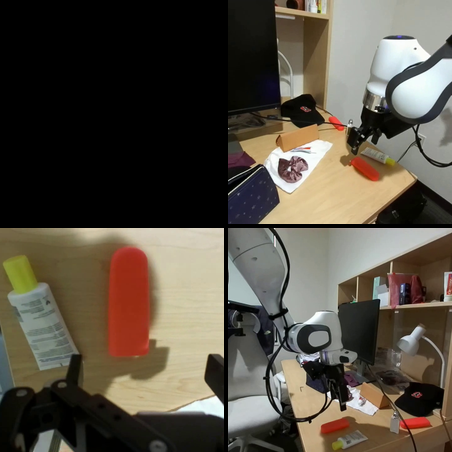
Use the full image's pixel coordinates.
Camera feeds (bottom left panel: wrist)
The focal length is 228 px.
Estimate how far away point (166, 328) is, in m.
0.243
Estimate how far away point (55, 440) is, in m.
0.305
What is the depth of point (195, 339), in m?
0.248
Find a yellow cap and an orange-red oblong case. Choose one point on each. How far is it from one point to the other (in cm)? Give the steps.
Yellow cap: at (21, 274), depth ≈ 19.9 cm
Orange-red oblong case: at (129, 302), depth ≈ 20.2 cm
Gap across the image ≈ 9.8 cm
Depth gap = 20.2 − 19.9 = 0.3 cm
Straight-line distance = √(gap across the image² + depth gap²) = √(9.8² + 0.3²) = 9.8 cm
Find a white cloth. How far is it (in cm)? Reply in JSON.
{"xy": [202, 406], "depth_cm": 29.1}
